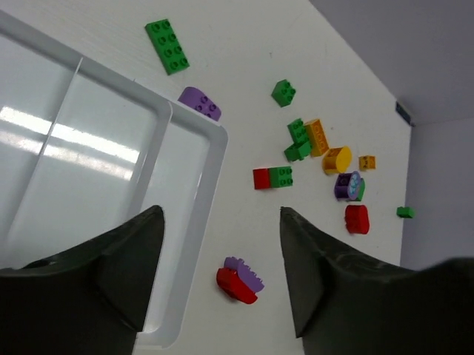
If a marble started at the tray @ (98, 148) and rolled straight toward the right edge of the photo, would it cross the photo's centre line?
a. yes
b. no
=> a.
If only the left half of the picture were blacked out, would the green brick @ (160, 31) be mostly blacked out too?
a. no
b. yes
=> b.
